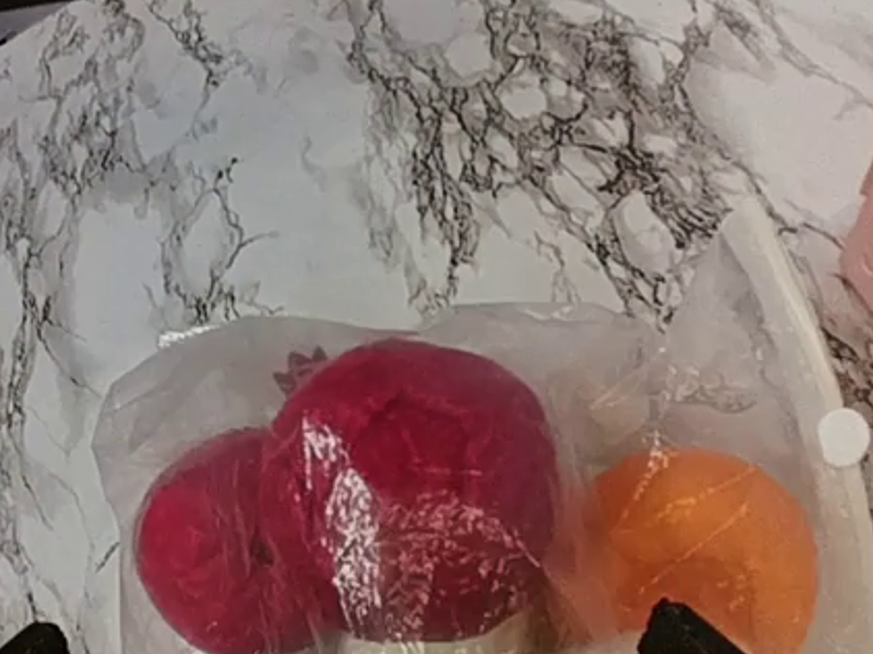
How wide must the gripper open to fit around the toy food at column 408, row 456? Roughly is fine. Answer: 64 millimeters
